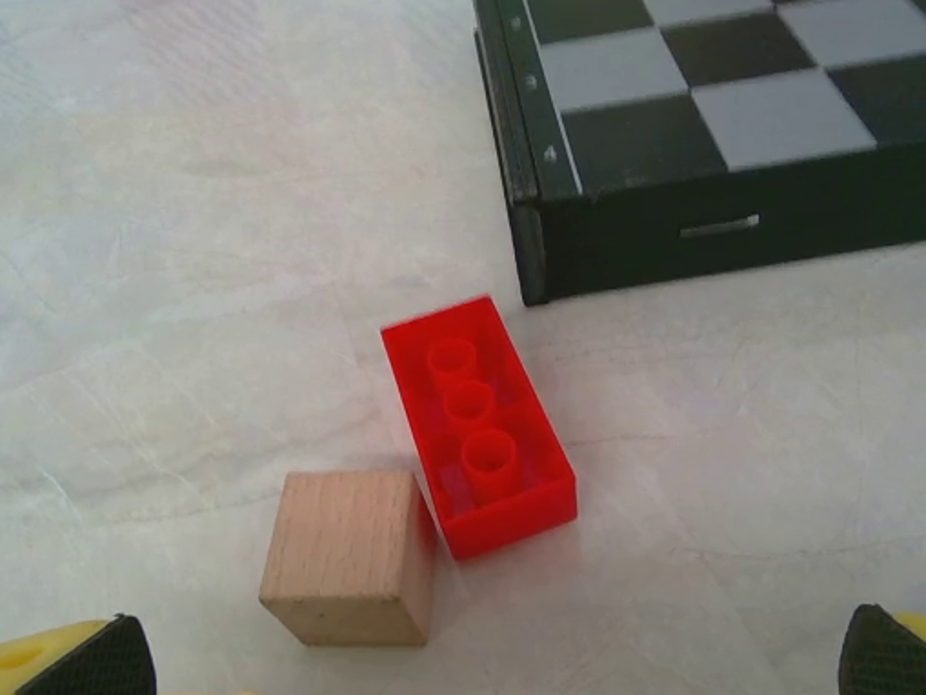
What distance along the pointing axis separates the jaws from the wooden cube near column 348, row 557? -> Something like 4.8 cm.
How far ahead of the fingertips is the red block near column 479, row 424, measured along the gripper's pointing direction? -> About 7.9 cm.
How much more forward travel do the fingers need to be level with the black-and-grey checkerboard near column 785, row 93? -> Around 15.8 cm to go.
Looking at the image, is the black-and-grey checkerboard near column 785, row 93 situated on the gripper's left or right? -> Right, I think.
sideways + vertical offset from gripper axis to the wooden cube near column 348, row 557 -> Move the gripper 3.0 cm left and 2.4 cm down.
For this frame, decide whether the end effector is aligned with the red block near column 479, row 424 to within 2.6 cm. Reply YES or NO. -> YES
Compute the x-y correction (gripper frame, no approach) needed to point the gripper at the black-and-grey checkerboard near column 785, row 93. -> It's 8.6 cm right and 5.8 cm up.
